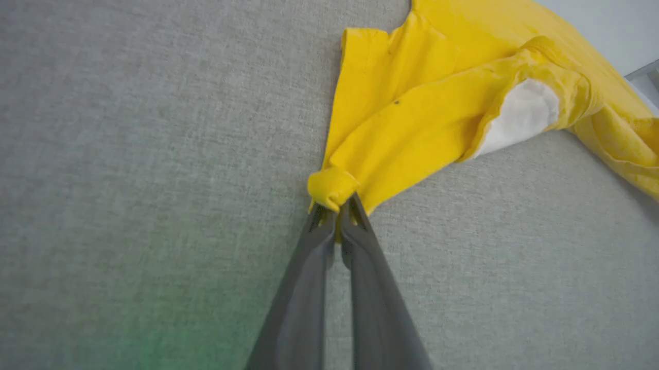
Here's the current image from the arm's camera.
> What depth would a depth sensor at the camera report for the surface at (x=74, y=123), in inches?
3.3 inches
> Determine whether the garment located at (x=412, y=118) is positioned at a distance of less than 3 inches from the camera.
Nope
